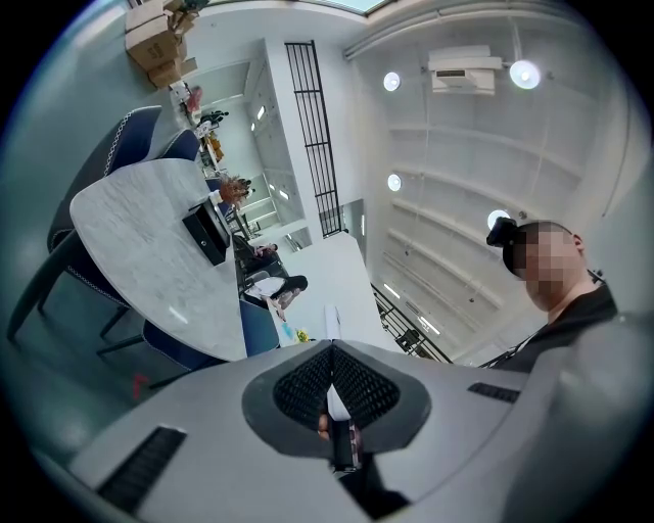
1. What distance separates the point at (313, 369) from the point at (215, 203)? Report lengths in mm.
1218 millimeters
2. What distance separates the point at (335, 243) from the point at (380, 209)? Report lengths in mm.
2429 millimeters
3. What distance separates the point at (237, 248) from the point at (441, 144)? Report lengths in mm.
5404 millimeters
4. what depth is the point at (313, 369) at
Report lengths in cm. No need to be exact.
8 centimeters
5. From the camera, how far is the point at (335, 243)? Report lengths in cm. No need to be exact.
492 centimeters
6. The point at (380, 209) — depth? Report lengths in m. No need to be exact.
5.68 meters
